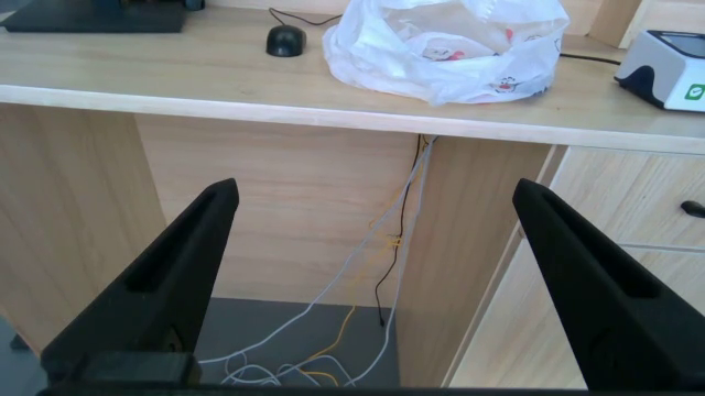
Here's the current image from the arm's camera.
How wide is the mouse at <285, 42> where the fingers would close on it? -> To grasp the mouse at <285, 42>, the gripper must open about 5.4 cm.
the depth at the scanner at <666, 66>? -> The scanner at <666, 66> lies at roughly 41.3 cm from the camera.
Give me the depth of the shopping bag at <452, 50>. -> From the viewpoint of this photo, the shopping bag at <452, 50> is 50.3 cm away.
